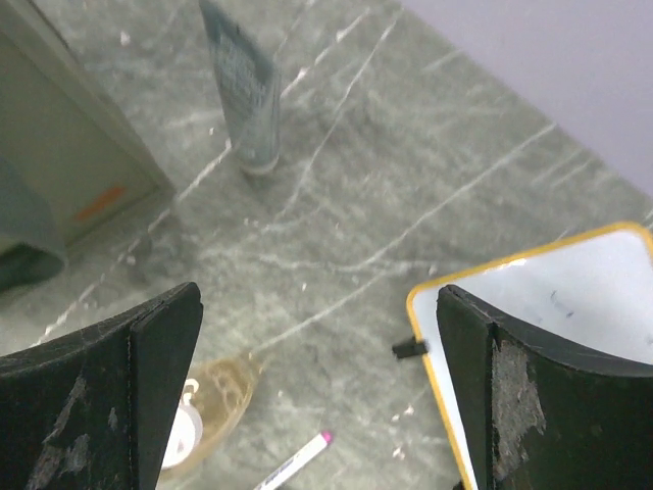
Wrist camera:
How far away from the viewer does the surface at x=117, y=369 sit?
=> About 8.7 centimetres
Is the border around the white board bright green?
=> No, it's yellow.
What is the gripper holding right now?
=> Nothing; its jaws are open and empty.
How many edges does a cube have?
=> Twelve edges.
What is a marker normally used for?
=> It is used for writing or drawing on a surface.
